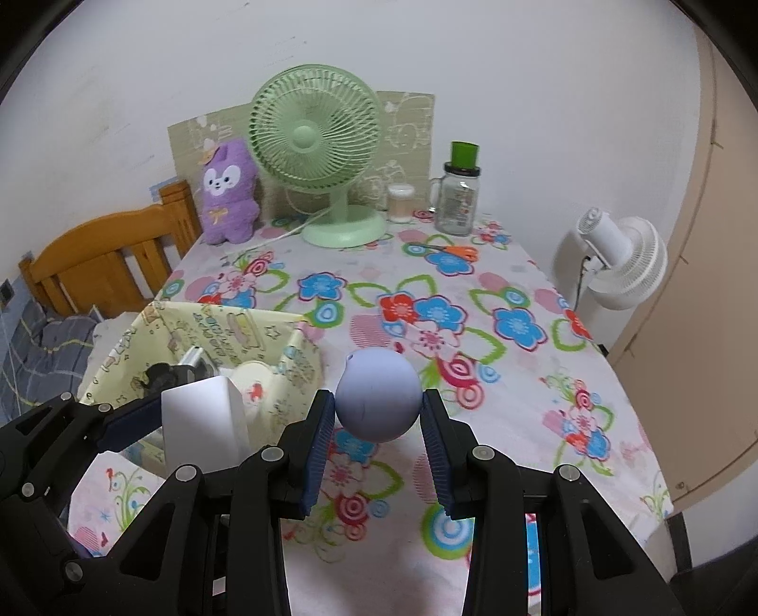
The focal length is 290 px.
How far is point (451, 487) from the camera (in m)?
0.068
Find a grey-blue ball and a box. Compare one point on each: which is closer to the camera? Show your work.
Grey-blue ball: pixel (377, 396), depth ≈ 11.4 cm
Box: pixel (235, 336), depth ≈ 25.2 cm
Depths: 11.4 < 25.2
Answer: grey-blue ball
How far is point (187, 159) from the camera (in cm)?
48.4
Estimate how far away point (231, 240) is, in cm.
53.2
